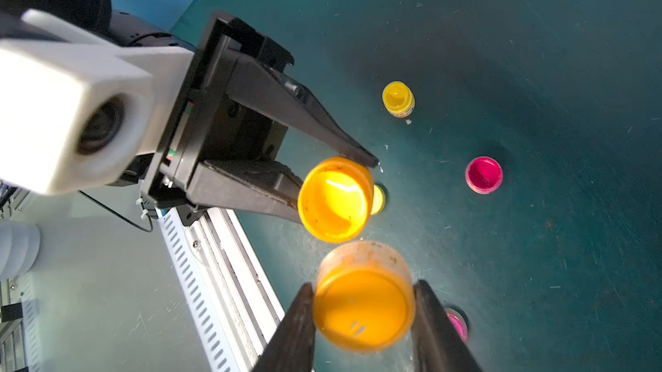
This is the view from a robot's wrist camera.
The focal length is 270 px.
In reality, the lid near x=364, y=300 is 3 centimeters wide.
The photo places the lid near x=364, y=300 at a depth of 9 centimeters.
